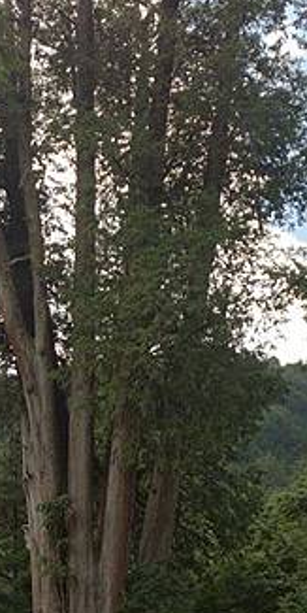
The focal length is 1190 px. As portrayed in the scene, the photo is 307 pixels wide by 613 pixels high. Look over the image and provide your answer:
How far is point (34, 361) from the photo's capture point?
916 inches

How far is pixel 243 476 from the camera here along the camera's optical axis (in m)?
25.7

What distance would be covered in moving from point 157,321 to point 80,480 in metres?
5.00

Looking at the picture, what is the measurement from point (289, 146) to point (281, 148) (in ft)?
0.55

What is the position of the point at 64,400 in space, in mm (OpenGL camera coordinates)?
(-1760, -1873, -23618)

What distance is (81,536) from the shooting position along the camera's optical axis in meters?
21.7

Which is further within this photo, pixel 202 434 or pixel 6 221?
pixel 6 221

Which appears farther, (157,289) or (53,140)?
(53,140)

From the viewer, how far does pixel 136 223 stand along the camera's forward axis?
19751 millimetres

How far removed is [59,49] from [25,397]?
6805 millimetres

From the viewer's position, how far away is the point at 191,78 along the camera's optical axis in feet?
70.3

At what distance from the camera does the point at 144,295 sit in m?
18.8

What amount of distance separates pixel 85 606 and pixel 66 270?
20.5 ft

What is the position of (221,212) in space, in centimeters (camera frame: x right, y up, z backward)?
(115, 160, -2049)

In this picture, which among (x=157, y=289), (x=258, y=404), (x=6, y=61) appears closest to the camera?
(x=6, y=61)

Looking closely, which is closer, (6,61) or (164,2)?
(6,61)

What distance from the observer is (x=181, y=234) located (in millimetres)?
18997

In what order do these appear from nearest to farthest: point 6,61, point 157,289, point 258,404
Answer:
point 6,61, point 157,289, point 258,404

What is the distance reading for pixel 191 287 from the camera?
61.1 ft

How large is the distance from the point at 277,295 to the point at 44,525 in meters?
6.59

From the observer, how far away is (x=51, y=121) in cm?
2194

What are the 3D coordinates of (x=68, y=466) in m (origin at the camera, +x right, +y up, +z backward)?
(-1.63, -3.07, -22.74)

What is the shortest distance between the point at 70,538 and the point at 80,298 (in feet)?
15.4
